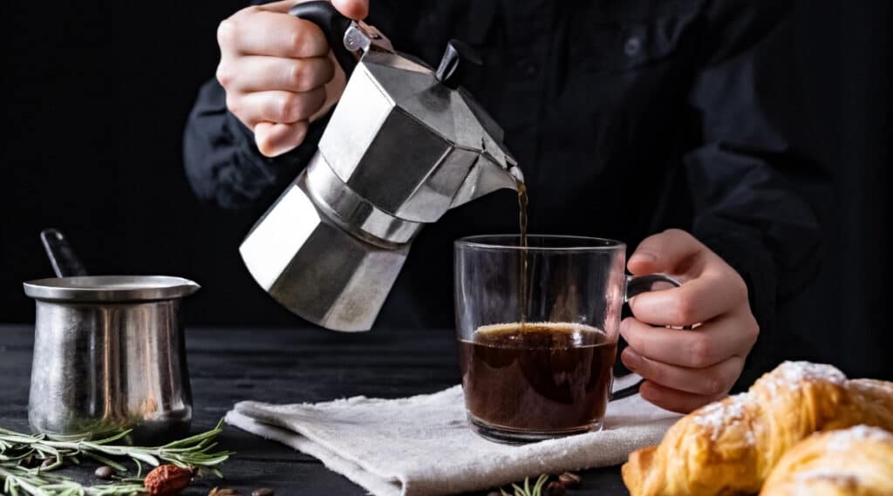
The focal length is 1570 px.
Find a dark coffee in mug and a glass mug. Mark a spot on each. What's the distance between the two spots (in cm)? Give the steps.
Dark coffee in mug: at (537, 376), depth: about 77.5 cm
Glass mug: at (548, 336), depth: about 78.0 cm
Gap across the image: about 2.0 cm
Depth gap = 78.0 - 77.5 = 0.5 cm
Total distance = sqrt(gap across the image^2 + depth gap^2) = sqrt(2.0^2 + 0.5^2) = 2.1 cm
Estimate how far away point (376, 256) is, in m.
0.804
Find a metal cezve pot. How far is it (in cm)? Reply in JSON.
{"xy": [108, 352], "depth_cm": 76.9}
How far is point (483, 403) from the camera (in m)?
0.794
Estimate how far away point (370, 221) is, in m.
0.785
